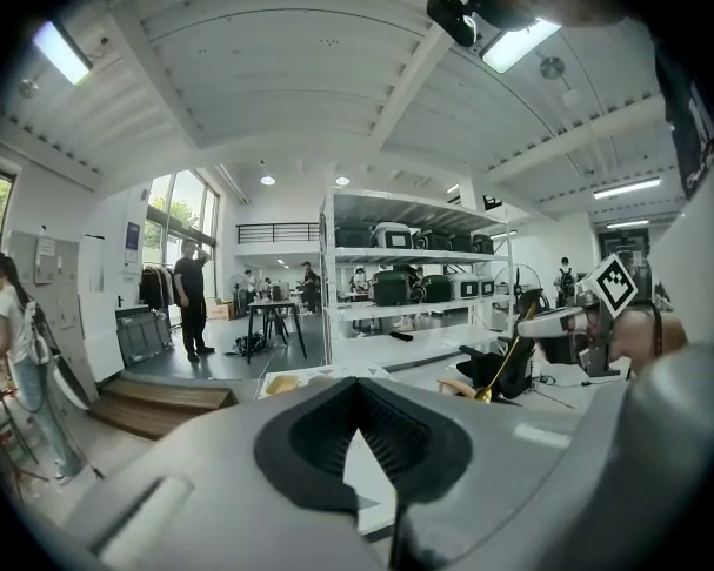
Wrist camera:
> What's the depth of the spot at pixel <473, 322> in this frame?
Approximately 2.142 meters
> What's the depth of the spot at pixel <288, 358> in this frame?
Approximately 2.057 meters
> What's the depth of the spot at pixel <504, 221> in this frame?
Approximately 1.558 meters
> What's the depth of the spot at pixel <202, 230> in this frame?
Approximately 4.277 meters
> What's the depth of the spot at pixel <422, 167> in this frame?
Approximately 1.887 meters
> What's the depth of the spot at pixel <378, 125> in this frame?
Approximately 1.421 meters
